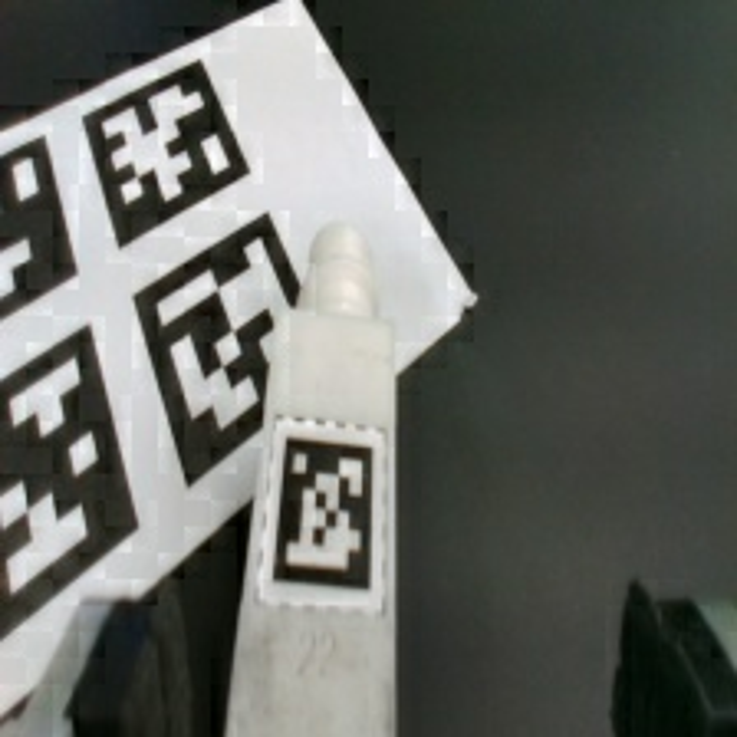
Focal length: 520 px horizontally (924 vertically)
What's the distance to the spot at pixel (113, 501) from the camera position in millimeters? The depth is 140 millimeters.
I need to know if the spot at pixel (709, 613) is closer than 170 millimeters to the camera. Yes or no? yes
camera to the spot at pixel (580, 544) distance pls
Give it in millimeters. Around 144 millimeters.
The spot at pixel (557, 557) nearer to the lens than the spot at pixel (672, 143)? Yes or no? yes
